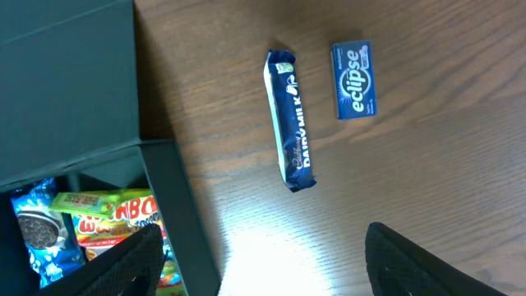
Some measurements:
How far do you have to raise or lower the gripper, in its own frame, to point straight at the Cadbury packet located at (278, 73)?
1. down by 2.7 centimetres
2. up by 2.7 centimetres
2
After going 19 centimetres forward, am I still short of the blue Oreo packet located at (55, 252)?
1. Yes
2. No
2
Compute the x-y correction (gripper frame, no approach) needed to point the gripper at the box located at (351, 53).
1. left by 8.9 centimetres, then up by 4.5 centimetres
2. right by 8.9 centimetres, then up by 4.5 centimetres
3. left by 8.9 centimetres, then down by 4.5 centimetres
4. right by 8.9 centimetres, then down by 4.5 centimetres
2
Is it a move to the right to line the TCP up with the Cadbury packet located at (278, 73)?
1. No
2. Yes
2
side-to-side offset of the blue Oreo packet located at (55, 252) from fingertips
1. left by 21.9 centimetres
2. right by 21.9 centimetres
1
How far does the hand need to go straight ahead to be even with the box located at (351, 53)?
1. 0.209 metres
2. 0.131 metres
1
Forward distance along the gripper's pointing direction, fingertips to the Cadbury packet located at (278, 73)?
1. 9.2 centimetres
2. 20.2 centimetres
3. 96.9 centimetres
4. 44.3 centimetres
2
